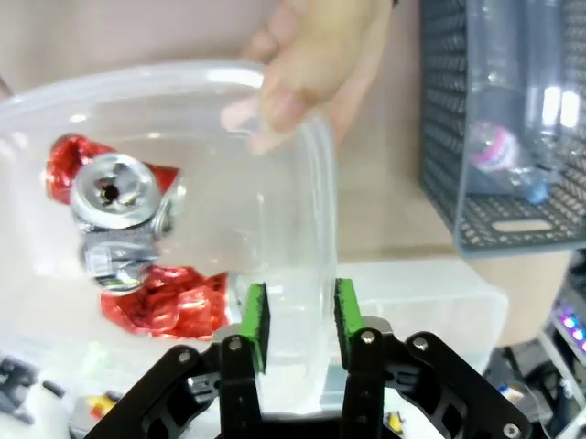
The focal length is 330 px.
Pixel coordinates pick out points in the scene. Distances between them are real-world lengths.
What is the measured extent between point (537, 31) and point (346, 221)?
1.114 ft

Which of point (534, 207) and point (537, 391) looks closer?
point (534, 207)

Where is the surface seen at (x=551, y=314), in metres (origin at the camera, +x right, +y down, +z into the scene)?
(1.658, 0.563, 1.619)

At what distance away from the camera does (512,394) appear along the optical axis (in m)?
1.225

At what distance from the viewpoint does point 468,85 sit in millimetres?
200

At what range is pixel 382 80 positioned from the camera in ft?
1.009

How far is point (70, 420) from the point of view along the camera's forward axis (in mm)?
534

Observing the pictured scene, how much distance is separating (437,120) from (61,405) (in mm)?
836

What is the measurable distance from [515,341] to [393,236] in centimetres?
35.7

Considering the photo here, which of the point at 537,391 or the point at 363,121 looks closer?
the point at 363,121

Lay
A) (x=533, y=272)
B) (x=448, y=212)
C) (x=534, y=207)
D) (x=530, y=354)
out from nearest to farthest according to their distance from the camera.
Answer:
(x=448, y=212) < (x=534, y=207) < (x=533, y=272) < (x=530, y=354)

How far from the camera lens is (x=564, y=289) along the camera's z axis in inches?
48.47

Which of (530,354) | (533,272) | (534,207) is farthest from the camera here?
(530,354)

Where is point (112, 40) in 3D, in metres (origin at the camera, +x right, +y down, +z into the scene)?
(-0.197, -0.202, 0.284)

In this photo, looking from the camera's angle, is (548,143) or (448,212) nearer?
(448,212)

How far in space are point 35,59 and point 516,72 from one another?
0.579 meters

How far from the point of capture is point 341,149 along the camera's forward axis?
34.3 centimetres

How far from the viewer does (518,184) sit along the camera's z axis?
31.3cm

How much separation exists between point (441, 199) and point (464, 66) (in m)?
0.126

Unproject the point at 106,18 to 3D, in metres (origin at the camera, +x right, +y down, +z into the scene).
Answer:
(-0.204, -0.227, 0.270)

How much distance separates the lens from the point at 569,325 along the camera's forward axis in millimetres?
1476

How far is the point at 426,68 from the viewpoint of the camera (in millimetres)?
286

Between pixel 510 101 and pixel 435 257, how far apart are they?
219mm
